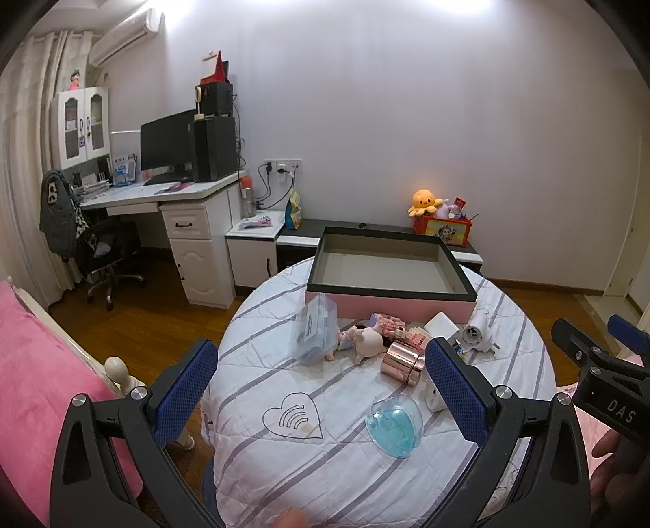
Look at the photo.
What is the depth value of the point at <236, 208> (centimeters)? 143.6 centimeters.
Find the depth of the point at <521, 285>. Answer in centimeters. 160.6 centimeters.
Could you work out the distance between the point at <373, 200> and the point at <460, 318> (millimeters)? 1249 millimeters.
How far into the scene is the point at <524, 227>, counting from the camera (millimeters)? 1386 millimeters.
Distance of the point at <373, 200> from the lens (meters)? 1.510 meters.
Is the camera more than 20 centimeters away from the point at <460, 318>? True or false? True.
